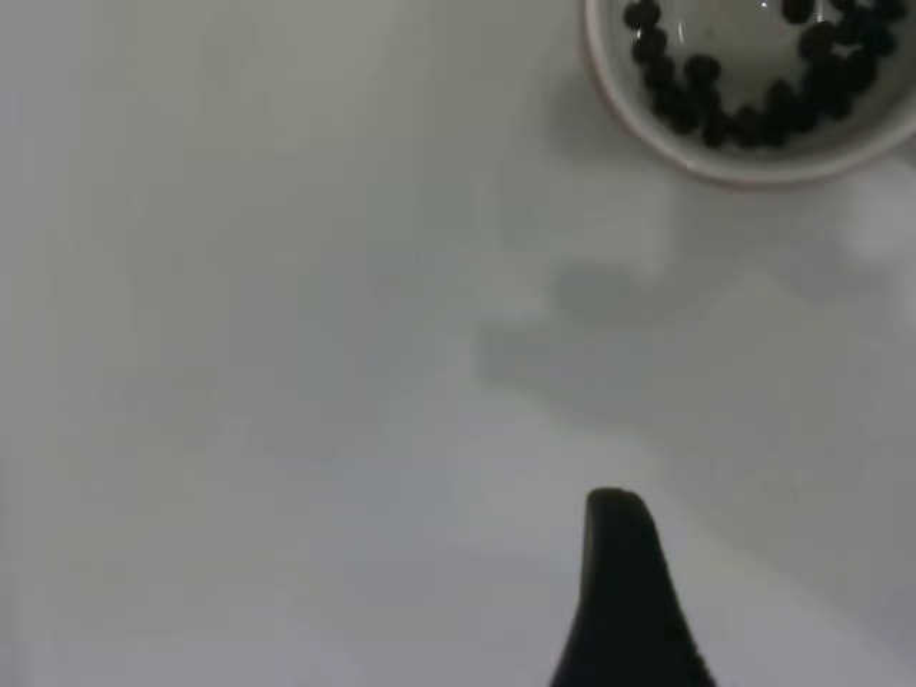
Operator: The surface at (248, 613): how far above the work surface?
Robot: approximately 0.0 centimeters
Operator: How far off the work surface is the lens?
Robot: approximately 28.9 centimeters
